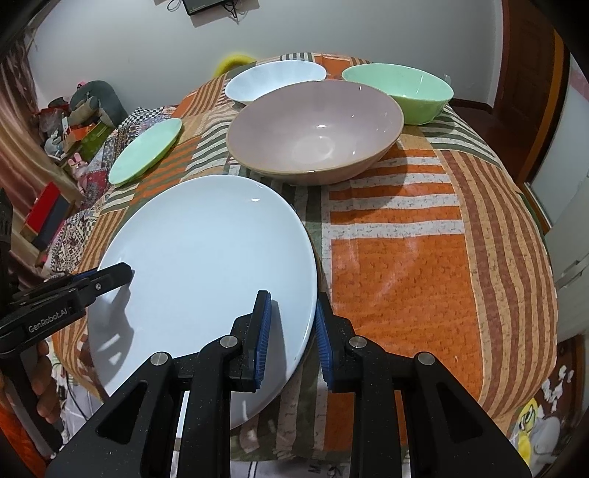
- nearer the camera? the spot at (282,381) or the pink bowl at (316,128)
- The spot at (282,381)
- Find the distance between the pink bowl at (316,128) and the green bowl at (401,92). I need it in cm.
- 16.5 centimeters
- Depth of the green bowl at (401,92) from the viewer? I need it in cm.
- 24.5 centimeters
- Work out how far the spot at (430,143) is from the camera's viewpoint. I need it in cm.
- 19.2 centimeters
